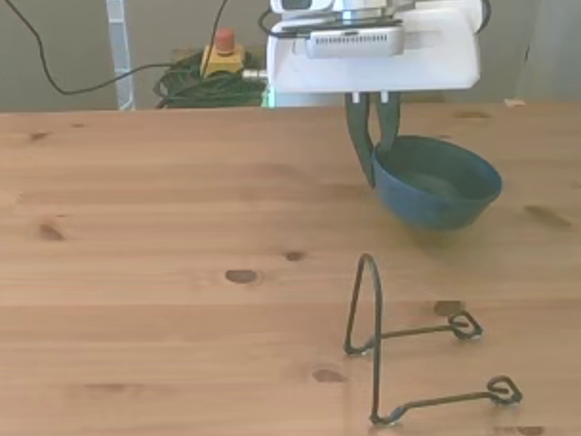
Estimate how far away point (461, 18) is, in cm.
65.2
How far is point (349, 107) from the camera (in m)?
0.724
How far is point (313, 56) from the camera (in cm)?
71.7
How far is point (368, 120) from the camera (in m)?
0.720
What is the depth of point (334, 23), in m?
0.699
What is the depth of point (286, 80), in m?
0.735
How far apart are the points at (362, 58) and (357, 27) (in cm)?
3.3
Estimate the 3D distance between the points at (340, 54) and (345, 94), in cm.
4.1
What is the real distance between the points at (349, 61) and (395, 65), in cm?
4.3
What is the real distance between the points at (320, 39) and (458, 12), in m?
0.126
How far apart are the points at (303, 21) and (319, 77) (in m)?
0.056
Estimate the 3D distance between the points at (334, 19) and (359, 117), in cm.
9.6
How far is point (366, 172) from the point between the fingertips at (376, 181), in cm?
1.9
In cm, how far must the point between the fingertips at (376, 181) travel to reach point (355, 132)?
5.8
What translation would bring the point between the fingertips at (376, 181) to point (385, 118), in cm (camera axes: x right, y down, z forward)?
0.1, -6.1, -3.4
